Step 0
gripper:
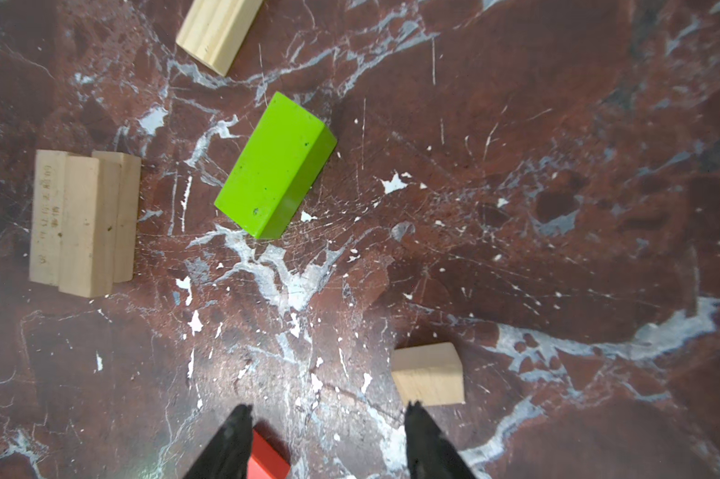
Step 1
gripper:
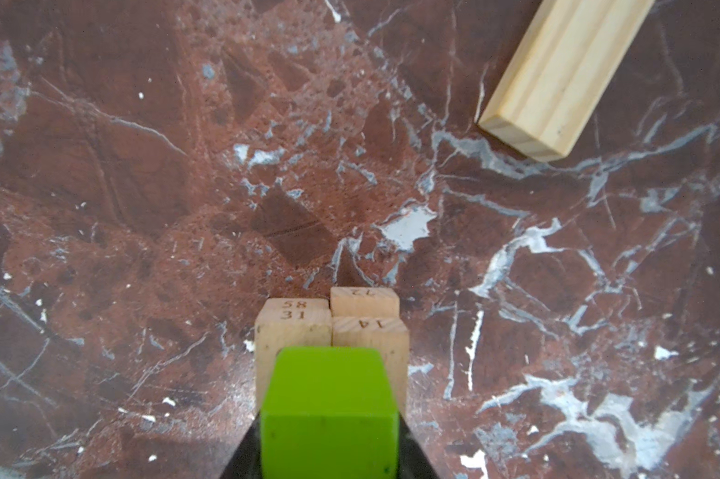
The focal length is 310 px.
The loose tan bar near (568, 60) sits 13.8 centimeters from the gripper's fingertips.
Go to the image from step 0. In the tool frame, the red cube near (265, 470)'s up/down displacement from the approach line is 9.1 centimeters down.
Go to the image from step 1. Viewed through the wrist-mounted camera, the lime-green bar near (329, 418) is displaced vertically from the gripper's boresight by 2.5 centimeters up.
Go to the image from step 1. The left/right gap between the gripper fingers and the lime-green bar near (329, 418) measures 0.2 centimeters right.
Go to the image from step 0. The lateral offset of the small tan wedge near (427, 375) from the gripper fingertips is 4.6 centimeters right.
